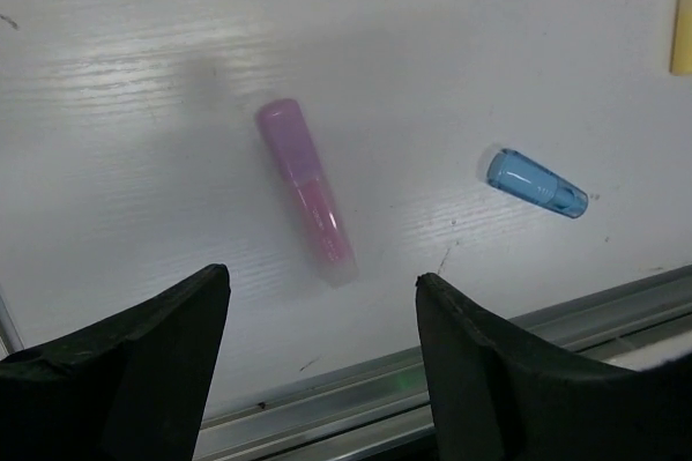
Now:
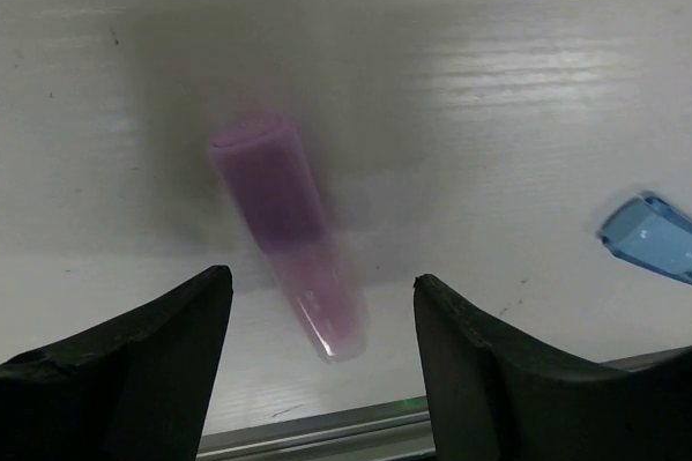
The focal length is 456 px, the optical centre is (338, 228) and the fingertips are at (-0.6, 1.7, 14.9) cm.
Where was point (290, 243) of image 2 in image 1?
[301, 173]
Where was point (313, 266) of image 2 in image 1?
[317, 188]
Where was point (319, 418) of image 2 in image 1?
[336, 378]
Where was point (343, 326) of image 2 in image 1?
[340, 247]
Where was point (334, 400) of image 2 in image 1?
[345, 349]
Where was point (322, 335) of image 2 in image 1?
[327, 252]
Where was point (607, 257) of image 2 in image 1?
[497, 192]
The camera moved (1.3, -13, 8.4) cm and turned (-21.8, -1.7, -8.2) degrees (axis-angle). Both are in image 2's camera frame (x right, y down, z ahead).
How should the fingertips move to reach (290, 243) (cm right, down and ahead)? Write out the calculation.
Same point in image 1: (301, 173)
Lens distortion: small
Corrected for the turn = (301, 173) rotated by (21.8, 1.7, 8.2) degrees = (334, -25)
Shift in y = -25 - 243 = -268 px
Pixels from centre = -25 - 228 = -253 px
Depth = (focal length * move down - pixels from centre * move ahead) / shift = (456 * (-13) - (-253) * 8.4) / (-268) = (-5928 - (-2125.2)) / (-268) = -3802.8 / (-268) = 14.2 cm
Right of the camera = (x - centre x) * depth / focal length = (290 - 338) * 14.2 / 456 = -1.5 cm
Down from the camera = (y - centre y) * depth / focal length = (243 - 228) * 14.2 / 456 = 0.5 cm
Offset = (right, down, depth) - fingertips = (-1.5, 0.5, 14.2) - (-0.6, 1.7, 14.9) = (-0.9, -1.2, -0.7) cm
Between the fingers? maybe
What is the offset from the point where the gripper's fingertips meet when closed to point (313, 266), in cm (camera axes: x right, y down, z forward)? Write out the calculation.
Same point in image 1: (317, 188)
Lens distortion: small
Corrected for the turn = (317, 188) rotated by (21.8, 1.7, 8.2) degrees = (349, -4)
Shift in y = -4 - 266 = -270 px
Pixels from centre = -4 - 228 = -232 px
Depth = (focal length * move down - pixels from centre * move ahead) / shift = (456 * (-13) - (-232) * 8.4) / (-270) = (-5928 - (-1948.8)) / (-270) = -3979.2 / (-270) = 14.7 cm
Right of the camera = (x - centre x) * depth / focal length = (313 - 338) * 14.7 / 456 = -0.8 cm
Down from the camera = (y - centre y) * depth / focal length = (266 - 228) * 14.7 / 456 = 1.2 cm
Offset = (right, down, depth) - fingertips = (-0.8, 1.2, 14.7) - (-0.6, 1.7, 14.9) = (-0.2, -0.5, -0.2) cm
Between the fingers? yes
